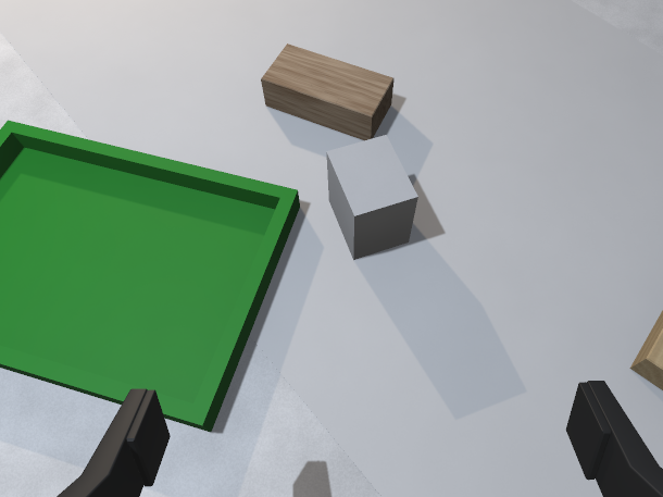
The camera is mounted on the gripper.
Query: Self-check: in my camera frame, up or down to aim at the block at [327, 91]? Format: JSON
Result: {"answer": "up"}
Query: Is the separation between the block at [371, 196] and the tool tip below 0.09 m? Format: JSON
Result: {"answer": false}
Query: How much reach is still needed along the approach axis to get level with the block at [327, 91] in metres? Format: JSON
Result: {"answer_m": 0.199}
